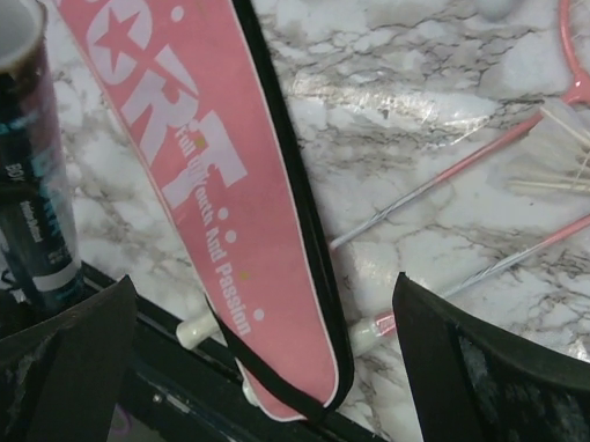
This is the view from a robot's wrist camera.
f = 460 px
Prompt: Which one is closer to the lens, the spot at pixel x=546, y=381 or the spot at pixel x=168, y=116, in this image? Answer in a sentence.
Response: Out of the spot at pixel x=546, y=381 and the spot at pixel x=168, y=116, closest to the camera is the spot at pixel x=546, y=381.

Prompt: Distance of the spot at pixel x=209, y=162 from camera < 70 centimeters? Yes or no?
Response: Yes

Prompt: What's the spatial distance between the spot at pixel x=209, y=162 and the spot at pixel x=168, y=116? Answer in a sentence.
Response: The spot at pixel x=209, y=162 and the spot at pixel x=168, y=116 are 7.8 centimeters apart.

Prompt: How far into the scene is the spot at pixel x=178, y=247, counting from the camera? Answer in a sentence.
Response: The camera sees the spot at pixel x=178, y=247 at a depth of 51.4 centimeters.

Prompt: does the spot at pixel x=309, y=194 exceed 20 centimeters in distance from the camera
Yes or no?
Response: Yes

